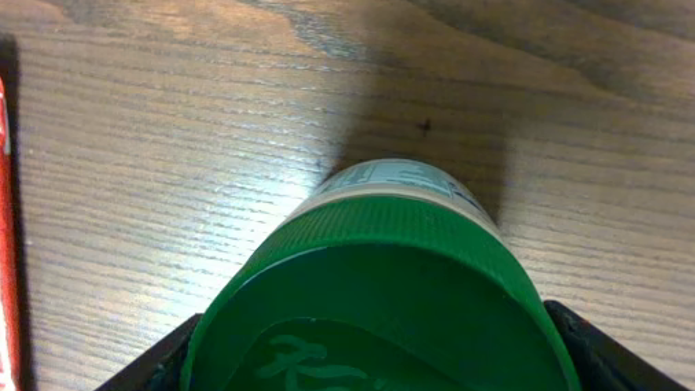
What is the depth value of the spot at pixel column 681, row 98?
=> 0.130 m
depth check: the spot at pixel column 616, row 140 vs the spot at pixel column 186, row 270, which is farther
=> the spot at pixel column 186, row 270
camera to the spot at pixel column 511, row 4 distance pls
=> 0.132 m
